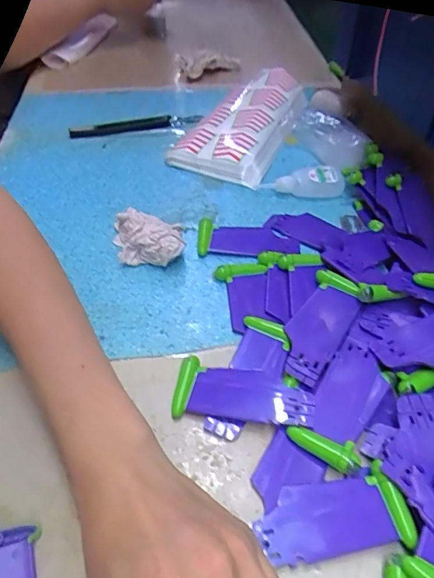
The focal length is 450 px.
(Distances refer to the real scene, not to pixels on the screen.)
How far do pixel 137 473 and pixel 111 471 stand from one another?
0.042ft

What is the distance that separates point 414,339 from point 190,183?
0.886 feet

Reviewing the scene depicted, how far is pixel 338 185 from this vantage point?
436 millimetres

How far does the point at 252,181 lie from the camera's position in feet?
1.477

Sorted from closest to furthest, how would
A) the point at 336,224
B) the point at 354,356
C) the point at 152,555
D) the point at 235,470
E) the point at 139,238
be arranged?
the point at 152,555, the point at 235,470, the point at 354,356, the point at 139,238, the point at 336,224

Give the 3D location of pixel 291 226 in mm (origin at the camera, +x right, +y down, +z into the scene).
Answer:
(70, -59, 420)

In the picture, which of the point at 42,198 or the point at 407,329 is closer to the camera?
the point at 407,329

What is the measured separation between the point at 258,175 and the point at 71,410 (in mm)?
300

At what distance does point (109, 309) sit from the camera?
1.140ft

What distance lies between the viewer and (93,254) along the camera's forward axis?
38.7 cm

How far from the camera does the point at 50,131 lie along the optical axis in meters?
0.519

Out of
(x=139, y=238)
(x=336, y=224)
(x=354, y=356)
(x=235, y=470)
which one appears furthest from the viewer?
(x=336, y=224)

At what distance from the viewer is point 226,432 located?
28.1 centimetres

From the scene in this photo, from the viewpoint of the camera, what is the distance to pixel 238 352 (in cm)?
32.2

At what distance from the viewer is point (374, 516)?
0.243 m

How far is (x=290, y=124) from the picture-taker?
49.7 cm

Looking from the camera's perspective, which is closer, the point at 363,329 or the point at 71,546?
the point at 71,546

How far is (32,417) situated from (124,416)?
72 millimetres

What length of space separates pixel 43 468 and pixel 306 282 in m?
0.219

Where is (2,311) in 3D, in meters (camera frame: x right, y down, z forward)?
(-0.134, 0.014, 0.280)

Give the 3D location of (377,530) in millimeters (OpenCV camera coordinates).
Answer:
(86, 129, 240)

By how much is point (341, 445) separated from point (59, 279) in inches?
8.18

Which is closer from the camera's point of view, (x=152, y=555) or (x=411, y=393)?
(x=152, y=555)
